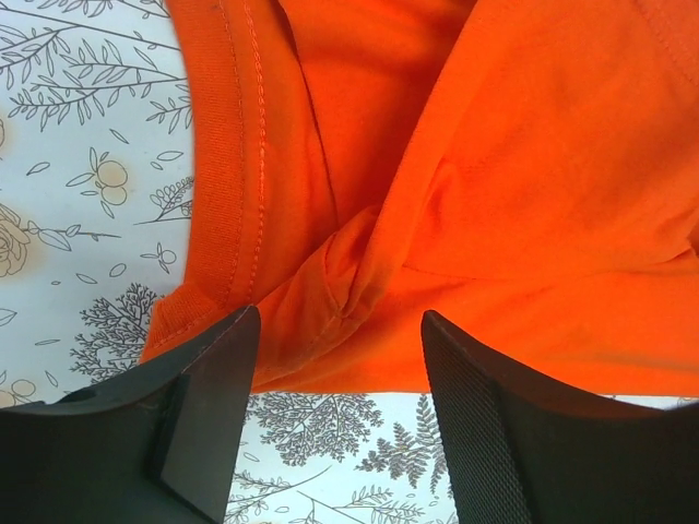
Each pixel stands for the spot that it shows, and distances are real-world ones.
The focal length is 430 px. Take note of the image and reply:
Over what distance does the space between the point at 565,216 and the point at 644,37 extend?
0.251 ft

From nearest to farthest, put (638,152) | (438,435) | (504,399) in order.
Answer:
(504,399) < (638,152) < (438,435)

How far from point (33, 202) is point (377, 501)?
217 mm

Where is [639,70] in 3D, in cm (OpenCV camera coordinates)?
(12.0, -7.9, 17.1)

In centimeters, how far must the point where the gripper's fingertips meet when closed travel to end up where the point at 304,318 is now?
1.6

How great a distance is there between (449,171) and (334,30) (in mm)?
67

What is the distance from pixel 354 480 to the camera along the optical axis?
22.6cm

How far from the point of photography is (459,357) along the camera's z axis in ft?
0.32

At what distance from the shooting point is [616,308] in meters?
0.20

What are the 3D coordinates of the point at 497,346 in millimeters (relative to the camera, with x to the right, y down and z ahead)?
(71, 36, 193)

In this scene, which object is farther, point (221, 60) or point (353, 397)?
point (353, 397)

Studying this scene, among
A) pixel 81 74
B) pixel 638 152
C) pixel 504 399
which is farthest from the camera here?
pixel 638 152

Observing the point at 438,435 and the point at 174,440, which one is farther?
the point at 438,435

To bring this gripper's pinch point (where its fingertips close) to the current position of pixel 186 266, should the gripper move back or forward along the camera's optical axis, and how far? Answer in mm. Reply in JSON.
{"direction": "forward", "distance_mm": 23}

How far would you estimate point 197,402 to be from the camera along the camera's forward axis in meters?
0.09

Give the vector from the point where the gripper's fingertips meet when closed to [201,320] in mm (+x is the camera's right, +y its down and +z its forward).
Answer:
(-51, 3, 12)

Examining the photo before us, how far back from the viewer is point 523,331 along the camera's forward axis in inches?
7.56

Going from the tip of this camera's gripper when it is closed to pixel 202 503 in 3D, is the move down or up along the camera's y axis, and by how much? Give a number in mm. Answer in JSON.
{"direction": "down", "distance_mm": 33}

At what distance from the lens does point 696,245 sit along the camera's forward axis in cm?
20.6

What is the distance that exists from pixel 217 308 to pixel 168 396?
0.09m

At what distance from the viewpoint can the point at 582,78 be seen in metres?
0.17

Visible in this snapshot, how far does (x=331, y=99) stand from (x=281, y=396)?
0.13 metres

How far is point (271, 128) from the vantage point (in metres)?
0.16

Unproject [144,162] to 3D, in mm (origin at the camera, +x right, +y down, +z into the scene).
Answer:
(-73, -39, 158)

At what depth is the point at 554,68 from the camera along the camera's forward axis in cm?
16.6

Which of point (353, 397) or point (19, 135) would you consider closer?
point (19, 135)

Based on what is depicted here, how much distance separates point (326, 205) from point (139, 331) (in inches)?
3.68
